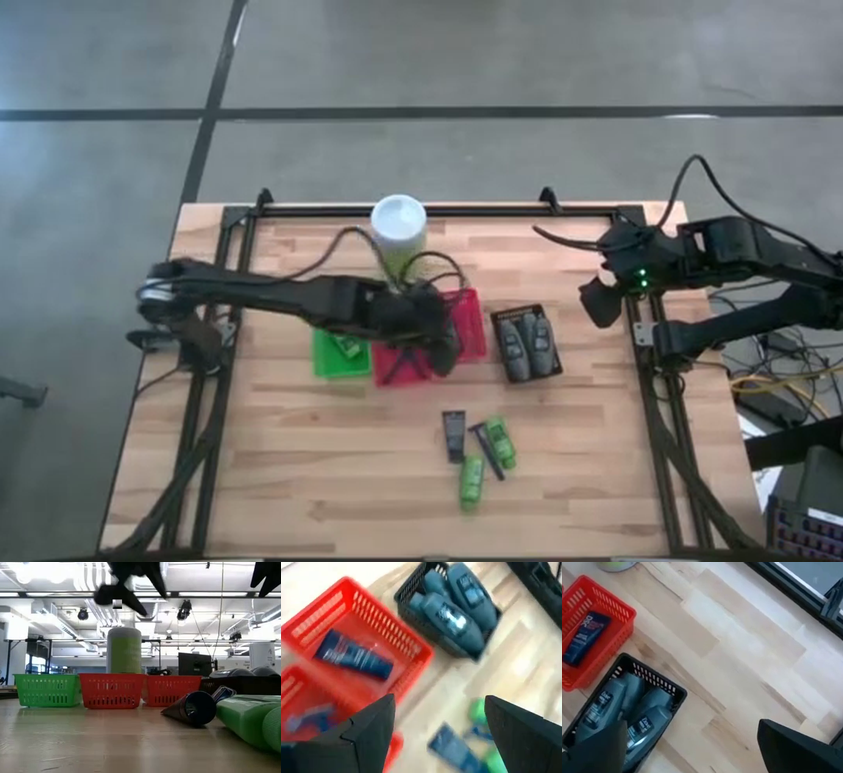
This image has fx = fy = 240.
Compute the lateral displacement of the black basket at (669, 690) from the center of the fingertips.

left by 1.9 cm

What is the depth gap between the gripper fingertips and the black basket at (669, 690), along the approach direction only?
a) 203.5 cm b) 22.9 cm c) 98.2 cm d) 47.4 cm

b)

